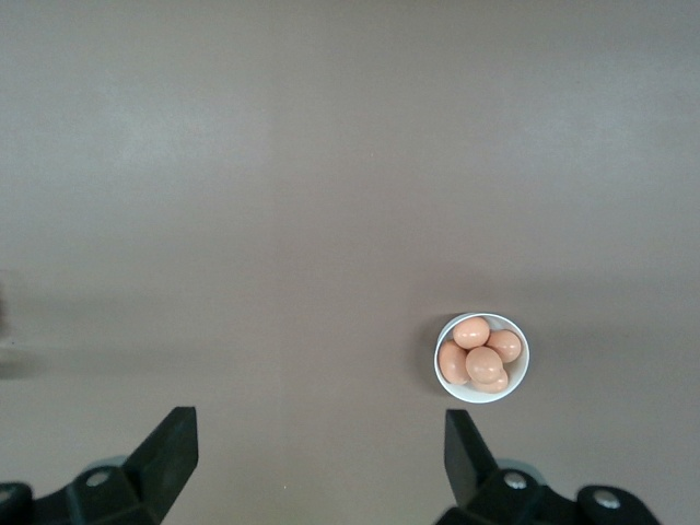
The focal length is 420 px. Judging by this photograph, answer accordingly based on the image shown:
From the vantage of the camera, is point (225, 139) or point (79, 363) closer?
point (225, 139)

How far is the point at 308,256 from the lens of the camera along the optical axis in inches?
21.73

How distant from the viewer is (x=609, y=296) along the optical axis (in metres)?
0.556

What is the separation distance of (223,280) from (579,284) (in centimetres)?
46.9

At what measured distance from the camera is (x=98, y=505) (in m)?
0.095

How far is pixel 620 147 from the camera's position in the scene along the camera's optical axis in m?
0.525

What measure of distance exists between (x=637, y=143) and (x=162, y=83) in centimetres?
59.5

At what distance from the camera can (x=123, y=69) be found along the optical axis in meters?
0.516

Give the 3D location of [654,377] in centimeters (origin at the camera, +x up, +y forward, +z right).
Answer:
(-15.6, 57.4, 41.3)

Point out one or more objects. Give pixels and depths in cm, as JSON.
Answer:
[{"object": "bowl", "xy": [481, 395], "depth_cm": 53.7}]

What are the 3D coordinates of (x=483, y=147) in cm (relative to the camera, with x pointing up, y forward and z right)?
(14.6, 52.7, 16.4)

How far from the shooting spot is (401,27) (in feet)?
1.657

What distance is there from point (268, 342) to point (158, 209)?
22.6 cm

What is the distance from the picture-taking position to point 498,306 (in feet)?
1.837

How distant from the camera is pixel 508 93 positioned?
51.6 cm

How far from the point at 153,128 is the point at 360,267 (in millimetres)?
314

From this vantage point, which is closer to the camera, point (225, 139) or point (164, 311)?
point (225, 139)

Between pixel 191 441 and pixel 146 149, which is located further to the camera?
pixel 146 149
